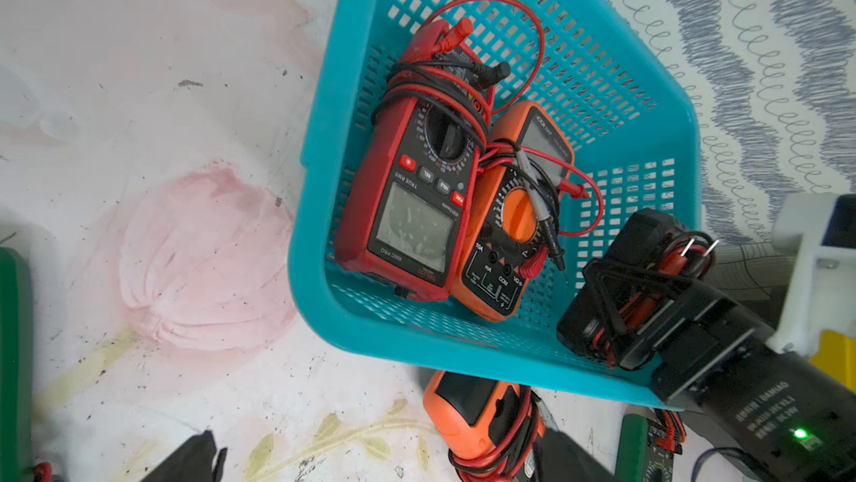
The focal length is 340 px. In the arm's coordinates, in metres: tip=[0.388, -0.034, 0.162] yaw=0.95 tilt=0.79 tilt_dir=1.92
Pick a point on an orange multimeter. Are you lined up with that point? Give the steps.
Orange multimeter: pixel (474, 406)
Going straight down, the gripper lands at: (266, 379)
Offset right in the picture ~ 0.133 m
Offset up in the picture ~ -0.022 m
Picture right, in the arm's axes = (cos(yaw), sin(yaw)) = (cos(0.95), sin(0.95)) = (0.582, 0.813)
Picture up, in the arm's axes = (-sin(yaw), cos(yaw)) = (-0.813, 0.582)
Move = offset right * picture right + offset up * picture up = 0.133 * (0.582, 0.813) + (-0.022) * (-0.813, 0.582) = (0.095, 0.095) m
Goal = tip + move = (0.388, -0.034) + (0.095, 0.095) = (0.483, 0.061) m
Length of the move = sqrt(0.095**2 + 0.095**2) = 0.134 m
Lined up (within 0.02 m)? 0.134 >= 0.02, so no
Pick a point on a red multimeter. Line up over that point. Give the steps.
Red multimeter: pixel (400, 235)
Going straight down, the gripper lands at: (266, 379)
Offset right in the picture ~ 0.065 m
Offset up in the picture ~ 0.083 m
Picture right, in the arm's axes = (cos(yaw), sin(yaw)) = (cos(0.95), sin(0.95)) = (0.582, 0.813)
Picture up, in the arm's axes = (-sin(yaw), cos(yaw)) = (-0.813, 0.582)
Move = offset right * picture right + offset up * picture up = 0.065 * (0.582, 0.813) + 0.083 * (-0.813, 0.582) = (-0.030, 0.101) m
Goal = tip + move = (0.388, -0.034) + (-0.030, 0.101) = (0.358, 0.067) m
Length of the move = sqrt((-0.030)**2 + 0.101**2) = 0.105 m
Lined up already (within 0.02 m)? 0.105 >= 0.02, so no
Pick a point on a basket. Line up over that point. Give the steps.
Basket: pixel (606, 91)
Going straight down, the gripper lands at: (266, 379)
Offset right in the picture ~ 0.263 m
Offset up in the picture ~ 0.220 m
Picture right, in the arm's axes = (cos(yaw), sin(yaw)) = (cos(0.95), sin(0.95)) = (0.582, 0.813)
Picture up, in the arm's axes = (-sin(yaw), cos(yaw)) = (-0.813, 0.582)
Move = offset right * picture right + offset up * picture up = 0.263 * (0.582, 0.813) + 0.220 * (-0.813, 0.582) = (-0.026, 0.342) m
Goal = tip + move = (0.388, -0.034) + (-0.026, 0.342) = (0.362, 0.308) m
Length of the move = sqrt((-0.026)**2 + 0.342**2) = 0.343 m
Lined up already (within 0.02 m)? 0.343 >= 0.02, so no
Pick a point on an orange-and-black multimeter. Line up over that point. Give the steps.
Orange-and-black multimeter: pixel (504, 237)
Going straight down, the gripper lands at: (266, 379)
Offset right in the picture ~ 0.168 m
Offset up in the picture ~ 0.095 m
Picture right, in the arm's axes = (cos(yaw), sin(yaw)) = (cos(0.95), sin(0.95)) = (0.582, 0.813)
Picture up, in the arm's axes = (-sin(yaw), cos(yaw)) = (-0.813, 0.582)
Move = offset right * picture right + offset up * picture up = 0.168 * (0.582, 0.813) + 0.095 * (-0.813, 0.582) = (0.021, 0.192) m
Goal = tip + move = (0.388, -0.034) + (0.021, 0.192) = (0.409, 0.158) m
Length of the move = sqrt(0.021**2 + 0.192**2) = 0.193 m
Lined up already (within 0.02 m)? 0.193 >= 0.02, so no
